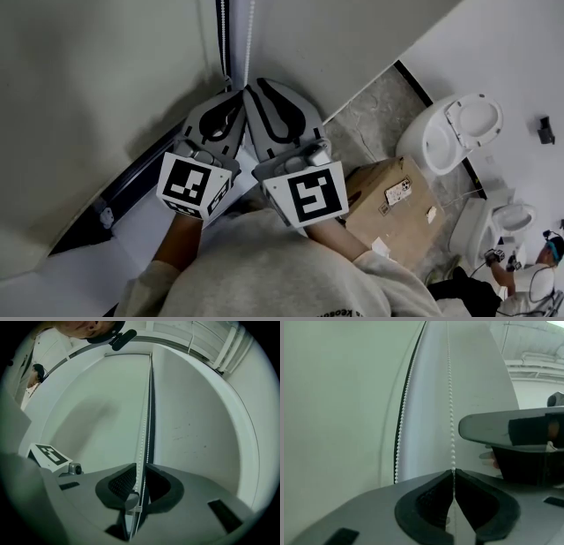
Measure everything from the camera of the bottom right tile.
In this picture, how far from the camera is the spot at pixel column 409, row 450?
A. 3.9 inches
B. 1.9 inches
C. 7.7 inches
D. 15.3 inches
C.
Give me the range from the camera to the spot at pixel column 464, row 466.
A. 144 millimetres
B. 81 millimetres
A.
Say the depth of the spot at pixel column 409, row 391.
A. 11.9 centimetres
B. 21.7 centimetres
B.
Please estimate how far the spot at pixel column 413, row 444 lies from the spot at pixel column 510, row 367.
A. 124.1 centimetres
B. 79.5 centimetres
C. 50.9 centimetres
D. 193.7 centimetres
D.
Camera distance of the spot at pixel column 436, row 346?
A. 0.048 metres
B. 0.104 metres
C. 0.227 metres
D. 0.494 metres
C.
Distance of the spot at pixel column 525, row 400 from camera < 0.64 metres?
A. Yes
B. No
B.
